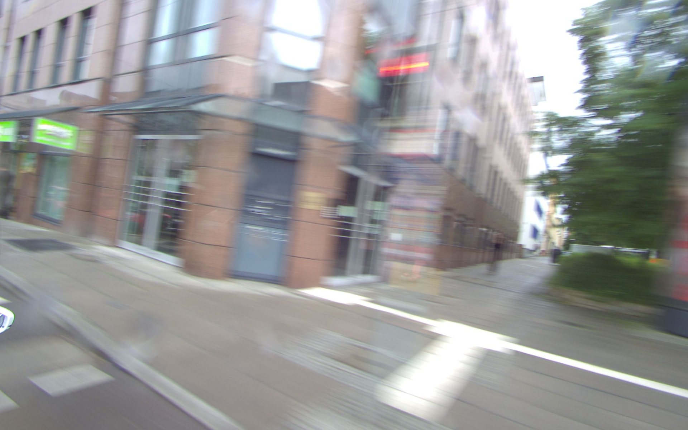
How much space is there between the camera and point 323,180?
6.74m

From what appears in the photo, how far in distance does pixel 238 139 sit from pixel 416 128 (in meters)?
4.50

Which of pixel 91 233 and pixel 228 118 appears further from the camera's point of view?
pixel 91 233

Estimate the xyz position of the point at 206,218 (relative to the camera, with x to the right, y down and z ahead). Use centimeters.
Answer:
(-248, -11, 631)

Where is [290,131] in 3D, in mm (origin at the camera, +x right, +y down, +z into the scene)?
(-943, -1543, 6095)

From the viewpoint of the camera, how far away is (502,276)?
15.8 meters

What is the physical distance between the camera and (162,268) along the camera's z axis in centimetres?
679

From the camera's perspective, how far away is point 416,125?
8.86 ft

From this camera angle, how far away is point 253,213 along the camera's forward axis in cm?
658

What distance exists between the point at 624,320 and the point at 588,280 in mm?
1710

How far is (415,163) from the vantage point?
260 cm

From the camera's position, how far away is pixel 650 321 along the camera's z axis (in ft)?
28.5

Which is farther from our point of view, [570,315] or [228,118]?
[570,315]

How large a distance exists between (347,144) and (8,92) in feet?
46.9

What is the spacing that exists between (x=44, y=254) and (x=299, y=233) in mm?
4848

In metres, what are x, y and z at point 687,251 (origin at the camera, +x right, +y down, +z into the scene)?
(6.76, 0.52, 7.00)

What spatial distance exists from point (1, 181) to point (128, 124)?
6863mm

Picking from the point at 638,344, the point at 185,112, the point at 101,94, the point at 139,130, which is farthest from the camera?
the point at 101,94

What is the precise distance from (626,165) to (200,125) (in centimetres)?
1052

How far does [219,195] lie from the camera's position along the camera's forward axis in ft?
20.8

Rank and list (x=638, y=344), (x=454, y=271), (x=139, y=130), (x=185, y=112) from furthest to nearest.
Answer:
(x=454, y=271)
(x=139, y=130)
(x=638, y=344)
(x=185, y=112)

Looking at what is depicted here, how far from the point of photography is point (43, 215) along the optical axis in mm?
10743

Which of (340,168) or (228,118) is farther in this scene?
(340,168)
